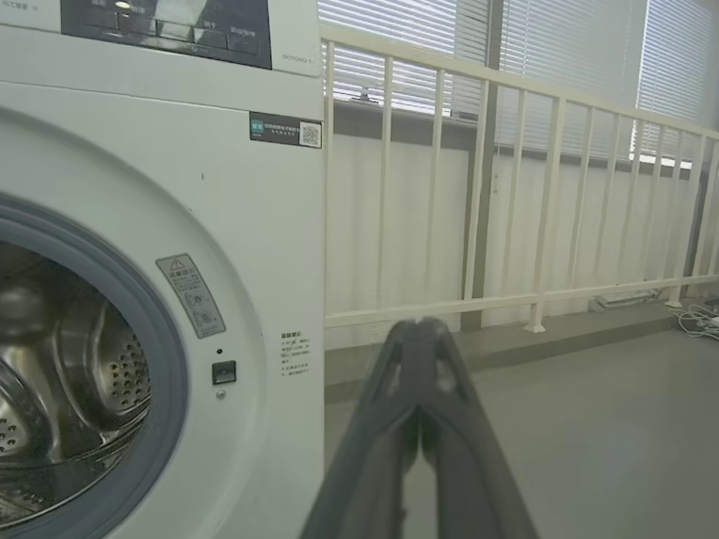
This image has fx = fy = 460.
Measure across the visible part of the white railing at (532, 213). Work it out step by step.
Actual size ≈ 89.0 cm
Endpoints: (530, 329), (535, 80)
Size in the image = √((535 - 530)² + (329 - 80)²) = 249 px
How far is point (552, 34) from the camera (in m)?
1.62
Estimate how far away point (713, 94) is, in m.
2.27
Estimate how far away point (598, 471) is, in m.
1.04
